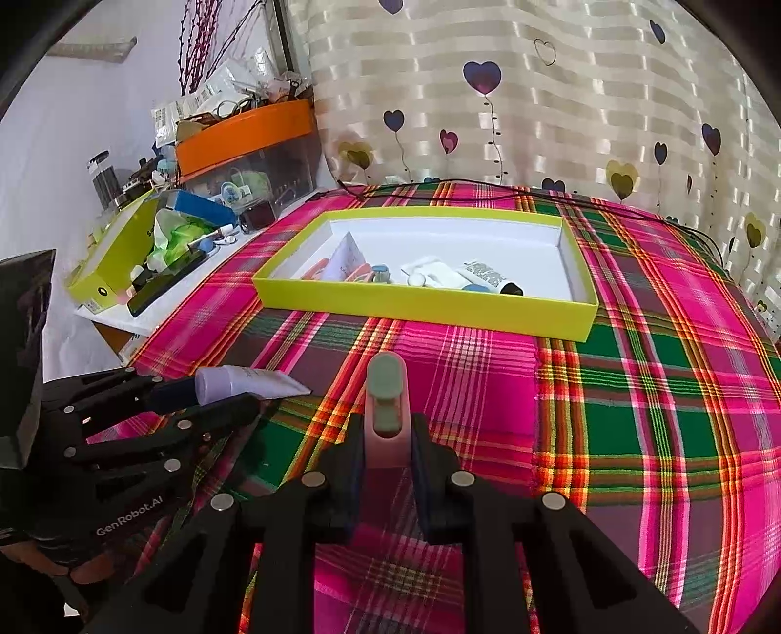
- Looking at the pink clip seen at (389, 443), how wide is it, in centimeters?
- approx. 1.8 centimeters
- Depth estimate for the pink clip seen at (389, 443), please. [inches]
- approx. 4.2 inches
